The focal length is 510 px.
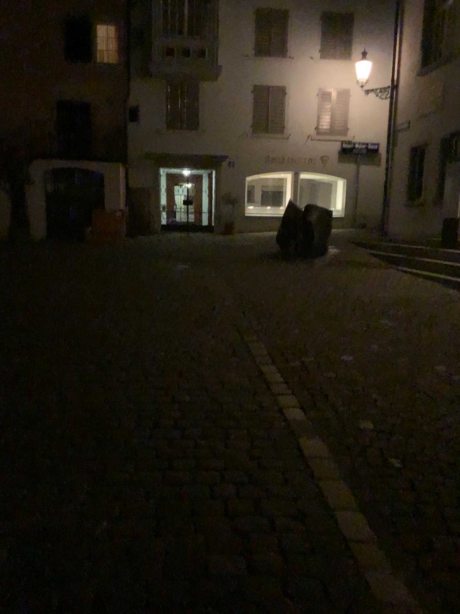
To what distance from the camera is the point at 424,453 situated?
2.75 meters

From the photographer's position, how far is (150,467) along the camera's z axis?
2.51 m

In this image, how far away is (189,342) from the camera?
4.58 meters

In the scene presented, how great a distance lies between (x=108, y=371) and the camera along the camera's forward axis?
12.4 ft

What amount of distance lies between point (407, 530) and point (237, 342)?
263 cm

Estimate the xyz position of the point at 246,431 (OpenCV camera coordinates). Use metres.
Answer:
(0.10, 0.76, 2.94)

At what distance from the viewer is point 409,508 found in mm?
2277

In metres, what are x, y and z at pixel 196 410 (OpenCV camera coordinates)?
(-0.21, 0.69, 3.19)

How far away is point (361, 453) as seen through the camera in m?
2.76

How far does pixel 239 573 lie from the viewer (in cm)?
185

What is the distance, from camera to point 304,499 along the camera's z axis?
7.64ft

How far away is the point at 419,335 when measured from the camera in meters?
4.77

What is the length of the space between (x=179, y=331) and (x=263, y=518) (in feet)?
9.52

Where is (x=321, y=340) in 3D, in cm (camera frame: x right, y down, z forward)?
(84, 37, 465)
